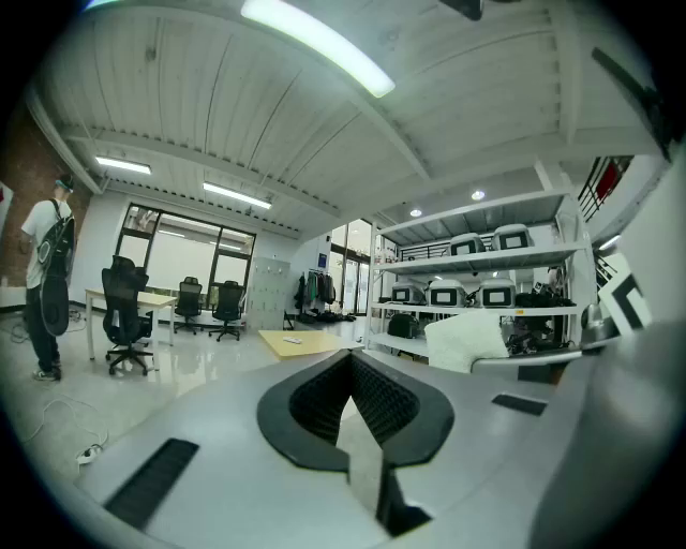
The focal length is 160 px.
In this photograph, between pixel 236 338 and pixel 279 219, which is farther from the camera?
pixel 279 219

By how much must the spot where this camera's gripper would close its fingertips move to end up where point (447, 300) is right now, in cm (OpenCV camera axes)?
(86.3, 19.2, 114.1)

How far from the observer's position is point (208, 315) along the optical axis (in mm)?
2952

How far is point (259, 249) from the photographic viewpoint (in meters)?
4.050

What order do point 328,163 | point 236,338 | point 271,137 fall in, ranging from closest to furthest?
point 271,137 → point 328,163 → point 236,338

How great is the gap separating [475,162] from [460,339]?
2.448 metres

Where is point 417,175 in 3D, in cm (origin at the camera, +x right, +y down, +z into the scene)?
(104.4, -143.0, 205.5)

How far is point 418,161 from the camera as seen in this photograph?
1.623 meters

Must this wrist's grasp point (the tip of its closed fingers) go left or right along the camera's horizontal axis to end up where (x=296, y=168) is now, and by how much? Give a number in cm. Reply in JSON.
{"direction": "left", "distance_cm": 77.4}

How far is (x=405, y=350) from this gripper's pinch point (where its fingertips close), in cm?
148.1

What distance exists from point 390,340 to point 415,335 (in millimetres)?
330

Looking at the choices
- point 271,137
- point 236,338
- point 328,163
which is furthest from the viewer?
point 236,338

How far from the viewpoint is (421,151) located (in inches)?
64.57

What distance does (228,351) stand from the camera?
85.51 inches

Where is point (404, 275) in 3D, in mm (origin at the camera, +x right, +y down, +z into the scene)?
(781, 36, 2095)

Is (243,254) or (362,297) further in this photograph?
(362,297)

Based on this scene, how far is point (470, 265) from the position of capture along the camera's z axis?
1.331 metres

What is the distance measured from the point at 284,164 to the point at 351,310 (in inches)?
207.90

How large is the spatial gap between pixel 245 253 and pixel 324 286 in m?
2.409

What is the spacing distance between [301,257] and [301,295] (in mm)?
1156

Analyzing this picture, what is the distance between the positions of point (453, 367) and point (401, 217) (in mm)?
7876

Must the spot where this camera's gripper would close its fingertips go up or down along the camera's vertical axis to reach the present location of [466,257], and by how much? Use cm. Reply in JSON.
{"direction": "up", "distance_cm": 17.0}

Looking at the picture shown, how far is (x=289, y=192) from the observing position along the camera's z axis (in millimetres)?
2591

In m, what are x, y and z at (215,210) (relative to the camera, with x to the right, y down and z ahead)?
(-3.212, -1.523, 3.200)

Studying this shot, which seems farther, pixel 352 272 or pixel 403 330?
pixel 352 272

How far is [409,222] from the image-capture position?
156.4cm

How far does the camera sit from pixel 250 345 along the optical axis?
2.619m
